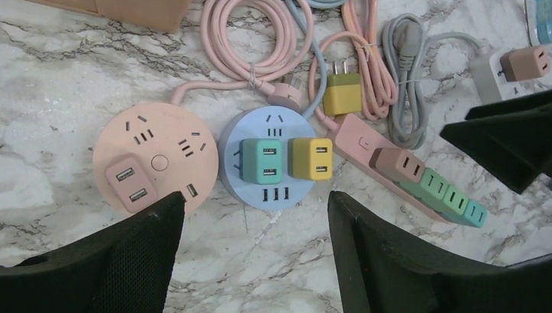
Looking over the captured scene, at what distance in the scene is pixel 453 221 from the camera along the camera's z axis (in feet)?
1.428

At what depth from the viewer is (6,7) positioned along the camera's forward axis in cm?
26.7

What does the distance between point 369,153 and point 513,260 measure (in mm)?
388

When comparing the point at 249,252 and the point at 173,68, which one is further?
the point at 249,252

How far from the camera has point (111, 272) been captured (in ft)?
0.260

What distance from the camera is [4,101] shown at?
269 millimetres

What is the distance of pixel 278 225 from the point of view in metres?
0.378

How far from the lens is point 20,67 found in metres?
0.272

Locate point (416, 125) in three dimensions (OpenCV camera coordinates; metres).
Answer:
(0.174, -0.038, 0.413)

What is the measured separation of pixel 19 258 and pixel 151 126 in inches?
6.20

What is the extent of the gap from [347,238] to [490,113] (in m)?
0.288

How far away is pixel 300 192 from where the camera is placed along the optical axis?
35.5cm

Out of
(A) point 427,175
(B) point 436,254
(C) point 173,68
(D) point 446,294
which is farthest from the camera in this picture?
(A) point 427,175

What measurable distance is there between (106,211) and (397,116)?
1.144ft

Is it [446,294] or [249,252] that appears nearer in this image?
[446,294]

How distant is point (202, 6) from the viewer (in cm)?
33.2

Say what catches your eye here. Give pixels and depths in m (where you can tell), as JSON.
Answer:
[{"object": "round blue socket hub", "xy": [274, 191]}, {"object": "pink plug", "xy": [130, 183], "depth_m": 0.242}, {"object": "loose yellow plug", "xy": [343, 91], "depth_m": 0.376}, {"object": "teal plug", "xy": [261, 161], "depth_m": 0.286}]

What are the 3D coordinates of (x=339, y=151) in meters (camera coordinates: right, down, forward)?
(0.073, -0.006, 0.388)
